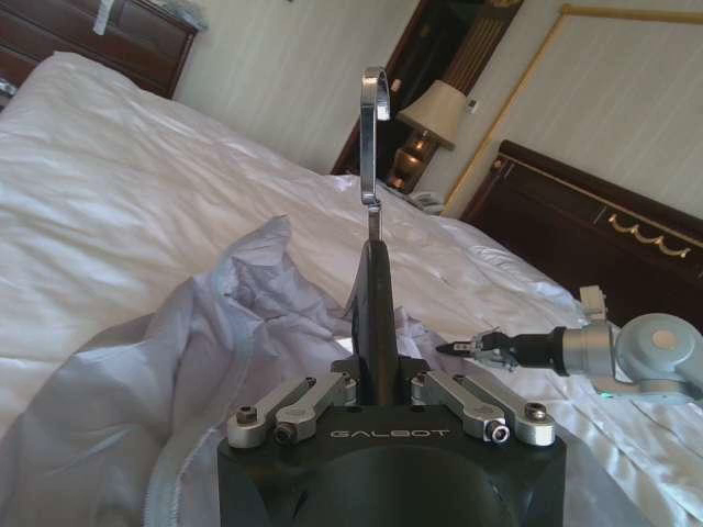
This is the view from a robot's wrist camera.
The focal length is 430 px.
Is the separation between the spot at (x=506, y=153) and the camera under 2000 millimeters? No.
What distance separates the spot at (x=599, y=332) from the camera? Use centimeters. 55.9 centimeters.
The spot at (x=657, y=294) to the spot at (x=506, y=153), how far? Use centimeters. 113.4 centimeters.
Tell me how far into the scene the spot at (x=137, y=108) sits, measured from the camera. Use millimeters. 1227 millimeters.
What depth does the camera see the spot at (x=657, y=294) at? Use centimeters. 177.2 centimeters.
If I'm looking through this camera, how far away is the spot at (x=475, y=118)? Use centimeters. 286.8 centimeters.
